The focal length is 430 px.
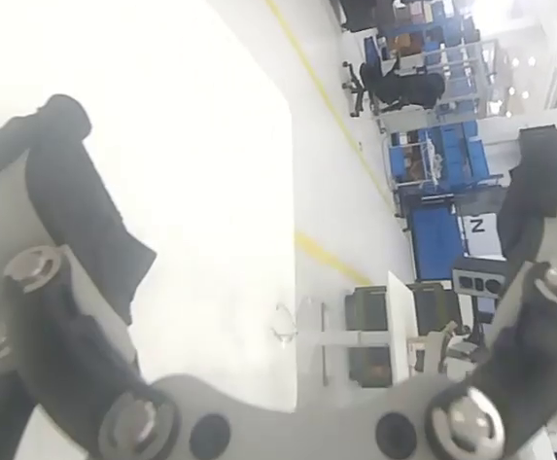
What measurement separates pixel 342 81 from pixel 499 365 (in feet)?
15.375

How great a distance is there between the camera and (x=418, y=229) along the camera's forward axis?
646.2 cm

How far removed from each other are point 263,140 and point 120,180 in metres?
0.382

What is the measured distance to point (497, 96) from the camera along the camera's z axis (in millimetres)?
6165

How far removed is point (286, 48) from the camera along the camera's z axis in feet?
9.370

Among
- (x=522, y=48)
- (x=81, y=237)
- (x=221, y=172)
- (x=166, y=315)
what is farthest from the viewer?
(x=522, y=48)

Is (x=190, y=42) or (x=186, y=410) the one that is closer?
(x=186, y=410)

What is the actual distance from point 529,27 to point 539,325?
7.358m

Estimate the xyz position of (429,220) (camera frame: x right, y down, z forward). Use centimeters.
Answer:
(226.7, -21.5, 641.7)

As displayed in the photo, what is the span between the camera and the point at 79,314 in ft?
0.261

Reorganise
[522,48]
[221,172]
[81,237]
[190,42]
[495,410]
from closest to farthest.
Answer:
1. [495,410]
2. [81,237]
3. [190,42]
4. [221,172]
5. [522,48]

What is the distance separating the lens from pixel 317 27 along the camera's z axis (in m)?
3.662

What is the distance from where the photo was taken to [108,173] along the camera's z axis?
418mm

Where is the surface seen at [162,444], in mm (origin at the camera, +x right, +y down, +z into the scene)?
(-14, 25, 65)

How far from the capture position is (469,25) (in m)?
5.436

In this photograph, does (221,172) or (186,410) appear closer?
(186,410)

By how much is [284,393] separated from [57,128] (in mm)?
730

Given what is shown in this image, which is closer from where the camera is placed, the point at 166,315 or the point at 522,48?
the point at 166,315

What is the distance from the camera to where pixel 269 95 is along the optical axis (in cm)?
81.6

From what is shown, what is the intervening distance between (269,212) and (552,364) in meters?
0.706

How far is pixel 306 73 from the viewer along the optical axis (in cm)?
324.7

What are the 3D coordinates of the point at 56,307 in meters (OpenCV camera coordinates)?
(-0.035, 0.011, 0.077)
